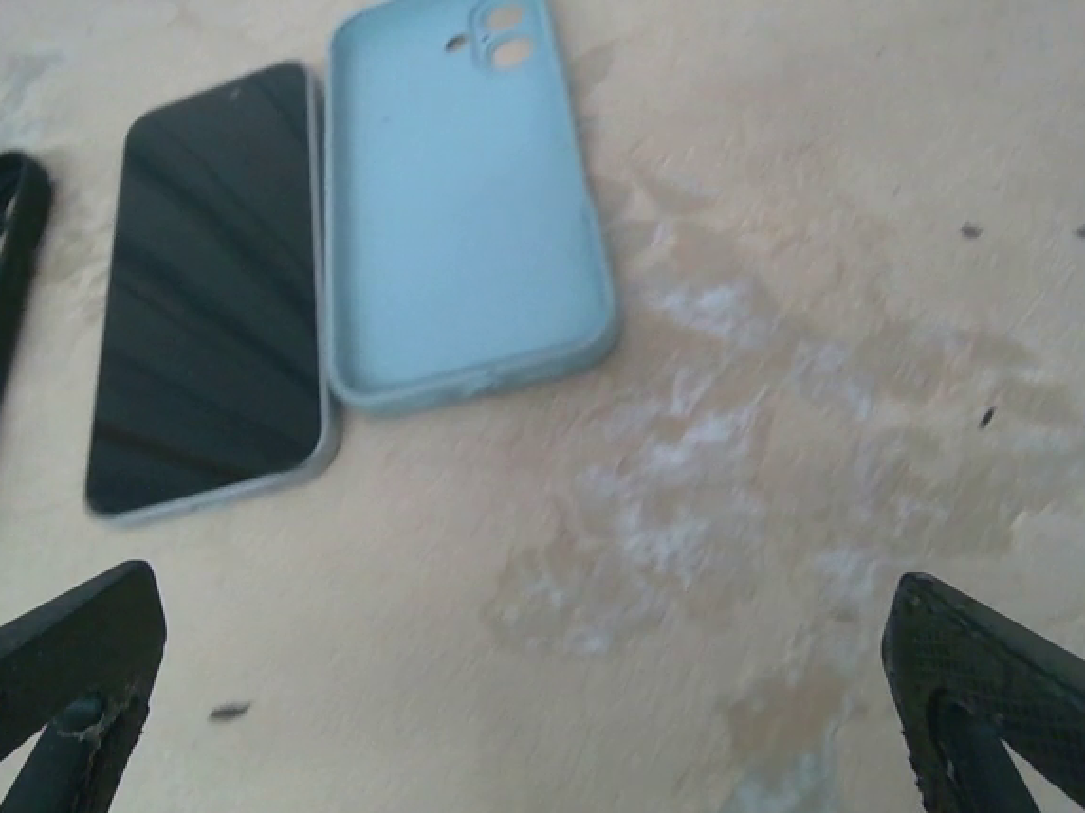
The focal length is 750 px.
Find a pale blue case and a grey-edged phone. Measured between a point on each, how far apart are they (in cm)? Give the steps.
Pale blue case: pixel (465, 188), depth ~ 21.3 cm
Grey-edged phone: pixel (215, 294), depth ~ 21.4 cm
Gap across the image ~ 7.8 cm
Depth gap = 21.4 - 21.3 = 0.1 cm
Total distance = sqrt(gap across the image**2 + depth gap**2) = sqrt(7.8**2 + 0.1**2) = 7.8 cm
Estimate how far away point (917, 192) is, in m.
0.178
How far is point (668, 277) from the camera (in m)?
0.186
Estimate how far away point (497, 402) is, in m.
0.182
